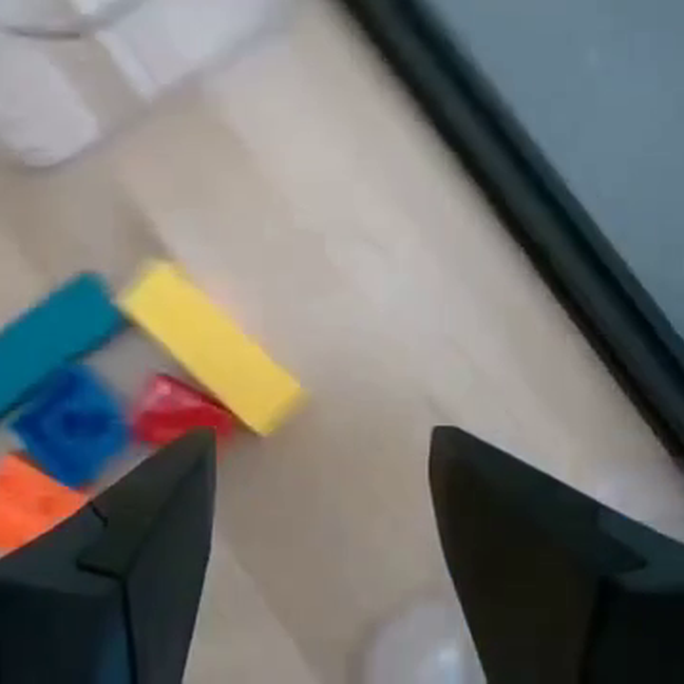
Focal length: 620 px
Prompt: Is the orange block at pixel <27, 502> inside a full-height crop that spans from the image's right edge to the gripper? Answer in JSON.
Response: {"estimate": "no"}

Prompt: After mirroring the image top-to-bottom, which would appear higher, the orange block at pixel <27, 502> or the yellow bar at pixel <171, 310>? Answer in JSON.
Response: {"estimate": "the orange block"}

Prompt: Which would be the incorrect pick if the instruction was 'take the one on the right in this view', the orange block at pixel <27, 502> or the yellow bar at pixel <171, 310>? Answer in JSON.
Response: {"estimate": "the orange block"}

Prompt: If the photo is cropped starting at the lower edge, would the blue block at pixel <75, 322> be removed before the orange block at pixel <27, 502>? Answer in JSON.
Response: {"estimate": "no"}

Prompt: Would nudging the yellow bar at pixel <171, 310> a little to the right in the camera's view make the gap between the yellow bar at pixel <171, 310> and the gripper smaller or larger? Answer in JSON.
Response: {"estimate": "smaller"}

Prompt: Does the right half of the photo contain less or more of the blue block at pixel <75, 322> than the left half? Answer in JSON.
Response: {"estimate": "less"}

